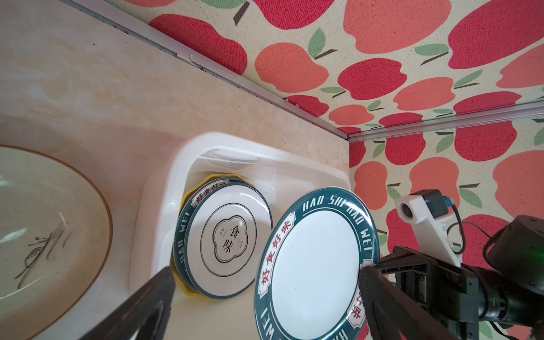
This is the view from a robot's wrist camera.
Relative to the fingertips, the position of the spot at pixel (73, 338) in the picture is lower.
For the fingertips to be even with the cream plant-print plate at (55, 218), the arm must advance 10.1 centimetres.
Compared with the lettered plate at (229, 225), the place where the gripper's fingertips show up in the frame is lower.
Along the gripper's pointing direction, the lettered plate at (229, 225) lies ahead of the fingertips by 18.2 centimetres.
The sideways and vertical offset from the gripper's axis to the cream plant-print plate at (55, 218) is 23.6 centimetres left and 5.5 centimetres down.
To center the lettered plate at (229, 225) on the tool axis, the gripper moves 6.6 centimetres left and 14.1 centimetres down.
